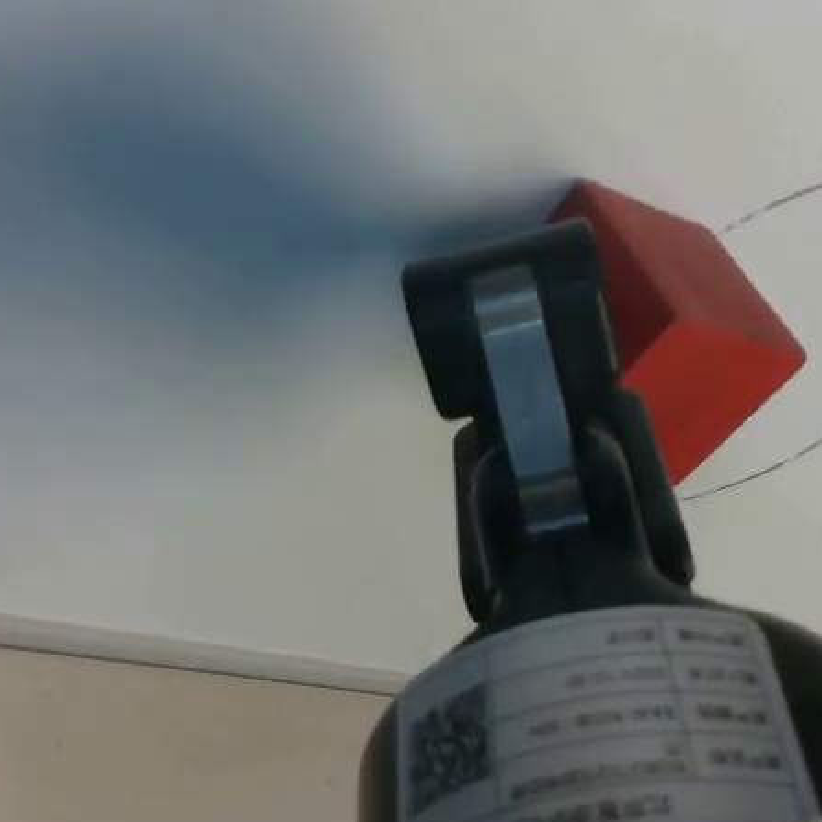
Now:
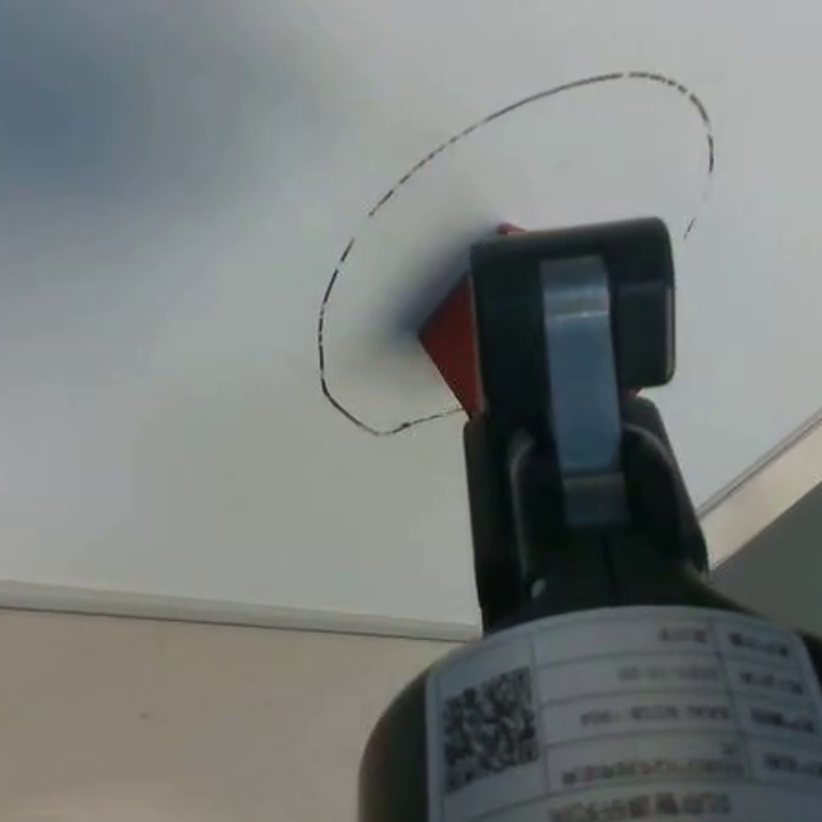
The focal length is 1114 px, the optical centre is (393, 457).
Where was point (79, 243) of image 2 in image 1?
[340, 324]
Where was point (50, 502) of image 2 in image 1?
[275, 572]
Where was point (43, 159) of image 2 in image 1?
[318, 242]
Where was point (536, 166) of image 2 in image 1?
[805, 252]
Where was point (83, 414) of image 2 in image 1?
[318, 488]
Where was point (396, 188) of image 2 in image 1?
hidden
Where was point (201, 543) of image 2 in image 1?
[411, 618]
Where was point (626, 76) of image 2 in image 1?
out of view
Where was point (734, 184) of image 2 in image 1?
out of view
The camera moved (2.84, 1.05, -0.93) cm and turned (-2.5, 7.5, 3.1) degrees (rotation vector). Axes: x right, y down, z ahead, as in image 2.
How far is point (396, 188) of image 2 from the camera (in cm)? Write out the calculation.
In image 1: hidden, so can't triangulate
Estimated depth ≈ 33.0 cm
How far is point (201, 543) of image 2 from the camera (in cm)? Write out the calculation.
In image 1: (411, 618)
Lens distortion: small
With the camera's turn undone = (411, 618) rotated by (2.5, -7.5, -3.1) degrees = (272, 572)
Disparity in x = 272 - 201 = 71 px
Pixels from centre = 272 - 393 = -121 px
Depth = (focal length × move right - pixels from centre × move ahead) / disparity = (1114 × 2.84 - (-121) × (-0.93)) / 71 = (3163.76 - 112.53) / 71 = 3051.23 / 71 = 43.0 cm
